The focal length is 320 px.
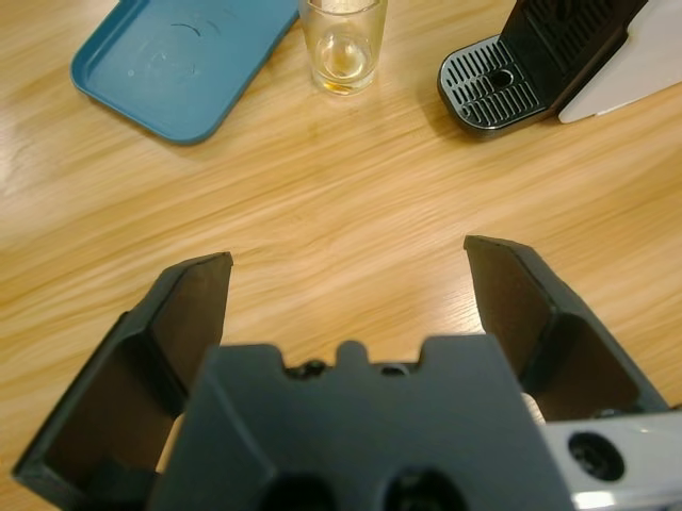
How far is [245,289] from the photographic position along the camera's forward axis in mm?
281

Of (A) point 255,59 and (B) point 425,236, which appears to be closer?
(B) point 425,236

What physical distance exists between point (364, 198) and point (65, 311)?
0.944 feet

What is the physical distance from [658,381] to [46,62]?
26.05 inches

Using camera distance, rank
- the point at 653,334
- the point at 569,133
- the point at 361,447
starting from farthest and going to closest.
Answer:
1. the point at 569,133
2. the point at 653,334
3. the point at 361,447

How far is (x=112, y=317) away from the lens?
27.7 centimetres

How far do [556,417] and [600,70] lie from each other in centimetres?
27.8

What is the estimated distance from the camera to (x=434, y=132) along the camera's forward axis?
0.30 m

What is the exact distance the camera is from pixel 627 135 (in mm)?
297

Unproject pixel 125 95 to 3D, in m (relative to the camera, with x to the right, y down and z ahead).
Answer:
(-0.219, -0.177, 0.306)

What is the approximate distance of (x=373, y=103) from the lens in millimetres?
307

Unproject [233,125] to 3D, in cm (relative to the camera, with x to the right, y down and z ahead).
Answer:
(-11.1, -14.6, 30.5)

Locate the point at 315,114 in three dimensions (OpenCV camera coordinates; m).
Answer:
(-0.031, -0.156, 0.306)

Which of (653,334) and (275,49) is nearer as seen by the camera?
(653,334)

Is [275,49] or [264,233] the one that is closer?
[264,233]

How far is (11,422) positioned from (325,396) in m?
0.38

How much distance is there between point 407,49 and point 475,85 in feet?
0.28

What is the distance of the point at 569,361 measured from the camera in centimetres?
7.5

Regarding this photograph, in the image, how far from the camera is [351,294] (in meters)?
0.28

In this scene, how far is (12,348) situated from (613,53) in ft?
1.77

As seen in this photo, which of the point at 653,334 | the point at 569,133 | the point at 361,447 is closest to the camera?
the point at 361,447

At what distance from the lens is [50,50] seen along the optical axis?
1.040 ft

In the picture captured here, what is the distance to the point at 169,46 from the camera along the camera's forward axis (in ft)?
1.03
